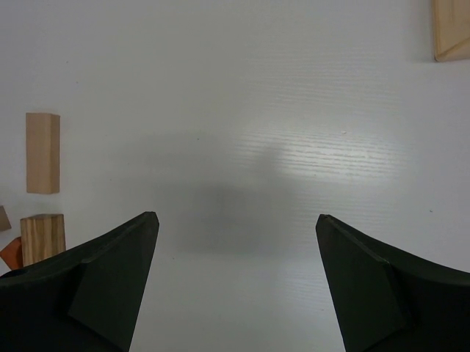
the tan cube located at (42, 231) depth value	309 mm.
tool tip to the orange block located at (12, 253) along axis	64 mm.
